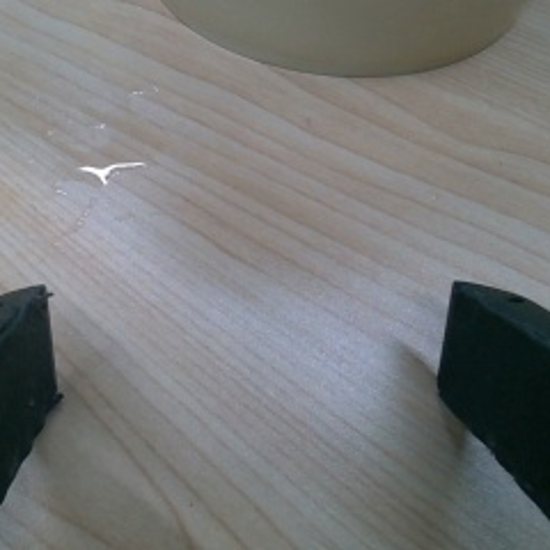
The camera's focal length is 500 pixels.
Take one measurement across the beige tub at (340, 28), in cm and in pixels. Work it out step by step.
Physical span ≈ 9.1 cm
Edges: (205, 38), (500, 38)
Span in the image = 500 − 205 = 295 px
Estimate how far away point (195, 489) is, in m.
0.093
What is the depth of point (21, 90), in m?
0.144
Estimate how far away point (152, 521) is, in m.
0.090
